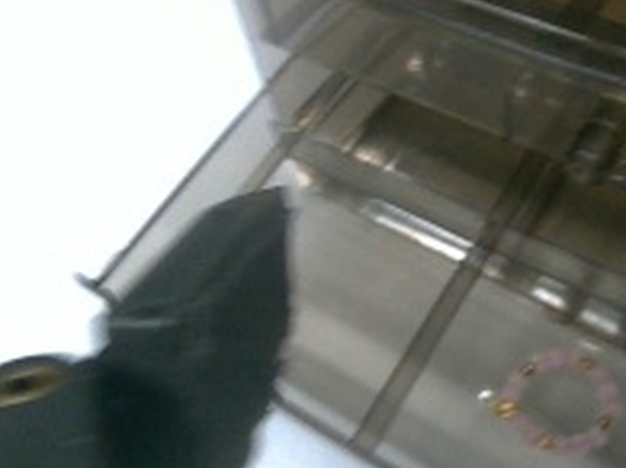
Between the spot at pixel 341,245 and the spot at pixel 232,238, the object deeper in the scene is the spot at pixel 341,245.
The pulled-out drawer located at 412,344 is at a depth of 0.218 m.
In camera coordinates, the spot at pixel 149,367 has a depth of 0.070 m.
